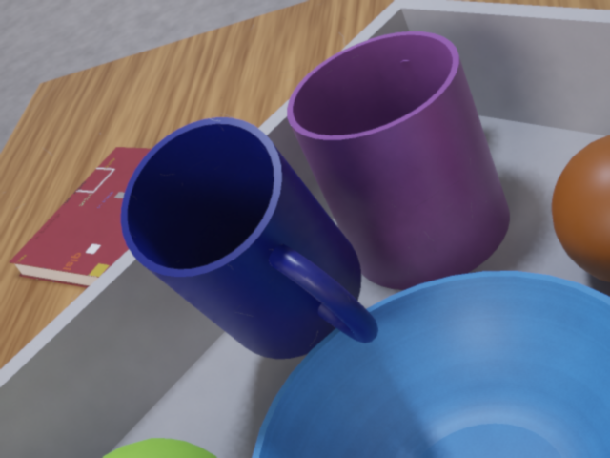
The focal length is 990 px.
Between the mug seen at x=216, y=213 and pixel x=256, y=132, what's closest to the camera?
Pixel x=256, y=132.
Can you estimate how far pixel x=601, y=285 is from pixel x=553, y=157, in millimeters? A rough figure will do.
~103 mm.
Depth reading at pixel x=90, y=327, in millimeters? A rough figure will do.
~463 mm.
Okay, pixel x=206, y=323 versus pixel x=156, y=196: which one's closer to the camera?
Pixel x=156, y=196.
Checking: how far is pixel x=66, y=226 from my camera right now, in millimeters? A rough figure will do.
~650 mm.
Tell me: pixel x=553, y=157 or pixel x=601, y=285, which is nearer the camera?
Pixel x=601, y=285.
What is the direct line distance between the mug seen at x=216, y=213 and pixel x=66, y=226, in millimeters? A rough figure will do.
~234 mm.
